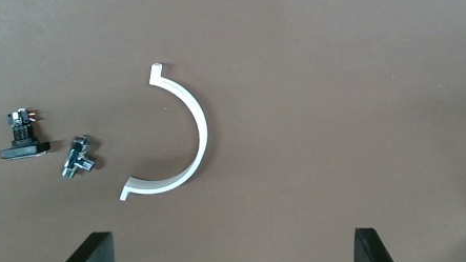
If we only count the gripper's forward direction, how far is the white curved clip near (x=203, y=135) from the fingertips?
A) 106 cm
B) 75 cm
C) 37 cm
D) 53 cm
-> C) 37 cm
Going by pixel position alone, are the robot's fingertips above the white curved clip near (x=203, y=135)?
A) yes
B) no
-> B) no
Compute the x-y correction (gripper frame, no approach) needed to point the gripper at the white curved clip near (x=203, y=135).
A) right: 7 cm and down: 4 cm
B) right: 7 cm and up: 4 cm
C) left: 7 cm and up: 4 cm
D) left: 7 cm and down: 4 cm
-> D) left: 7 cm and down: 4 cm
